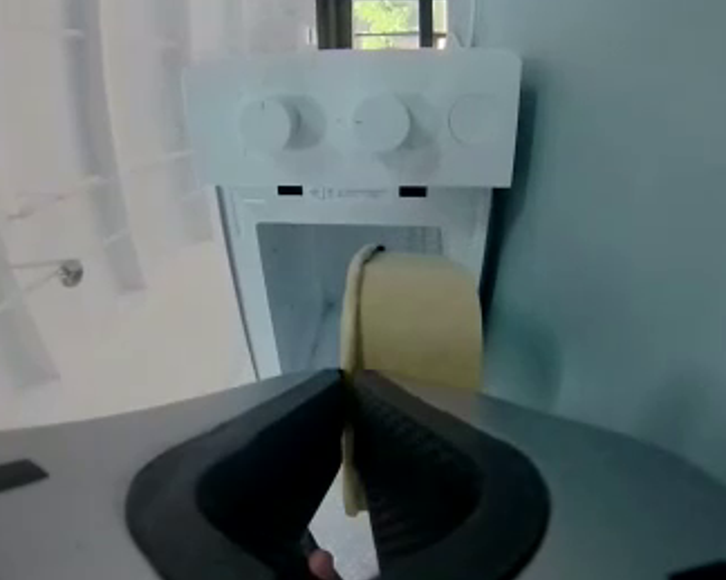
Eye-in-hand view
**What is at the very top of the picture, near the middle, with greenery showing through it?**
Window

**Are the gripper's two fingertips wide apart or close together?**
close together

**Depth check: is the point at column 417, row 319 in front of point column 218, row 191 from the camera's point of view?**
Yes.

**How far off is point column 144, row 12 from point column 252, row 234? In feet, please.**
15.0 ft.

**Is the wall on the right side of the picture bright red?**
No

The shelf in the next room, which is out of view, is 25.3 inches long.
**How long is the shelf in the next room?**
The shelf in the next room is 25.3 inches long.

